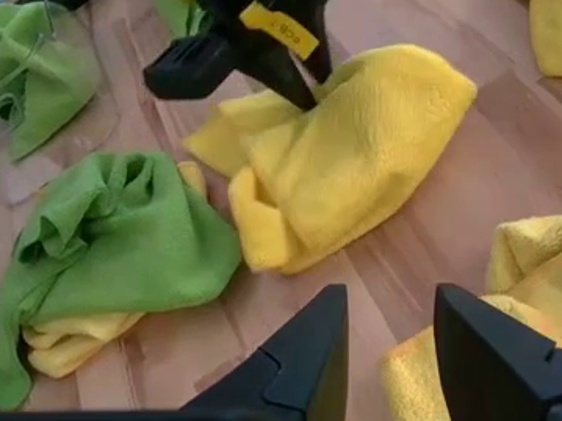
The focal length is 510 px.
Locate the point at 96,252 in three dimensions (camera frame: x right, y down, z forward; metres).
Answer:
(-0.129, 0.030, 0.381)

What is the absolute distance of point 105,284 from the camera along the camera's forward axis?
36.1 cm

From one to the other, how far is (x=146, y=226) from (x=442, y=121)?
0.699 ft

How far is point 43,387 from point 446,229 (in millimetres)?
324

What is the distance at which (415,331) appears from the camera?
0.967ft

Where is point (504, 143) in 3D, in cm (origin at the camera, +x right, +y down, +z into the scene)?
(15.0, -4.5, 32.4)

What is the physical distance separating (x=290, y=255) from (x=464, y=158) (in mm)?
135

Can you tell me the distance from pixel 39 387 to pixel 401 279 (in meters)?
0.290

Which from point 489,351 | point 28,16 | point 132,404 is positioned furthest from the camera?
point 28,16

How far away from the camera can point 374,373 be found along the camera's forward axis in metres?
0.295

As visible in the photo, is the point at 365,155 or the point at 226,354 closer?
the point at 365,155

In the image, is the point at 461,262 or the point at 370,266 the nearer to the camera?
the point at 461,262

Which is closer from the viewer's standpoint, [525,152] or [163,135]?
[525,152]

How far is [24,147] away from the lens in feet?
1.880

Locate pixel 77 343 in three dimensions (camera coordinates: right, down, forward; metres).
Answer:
(-0.147, 0.097, 0.391)

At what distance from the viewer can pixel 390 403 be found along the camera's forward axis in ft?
0.878

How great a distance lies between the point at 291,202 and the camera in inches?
12.79

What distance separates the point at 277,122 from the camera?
370 millimetres

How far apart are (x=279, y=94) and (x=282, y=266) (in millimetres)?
119

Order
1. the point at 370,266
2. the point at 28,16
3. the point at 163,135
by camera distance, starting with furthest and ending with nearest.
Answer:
1. the point at 28,16
2. the point at 163,135
3. the point at 370,266

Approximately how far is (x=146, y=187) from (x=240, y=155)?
7.8 cm

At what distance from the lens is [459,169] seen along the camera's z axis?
13.04 inches

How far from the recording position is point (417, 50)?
313 mm
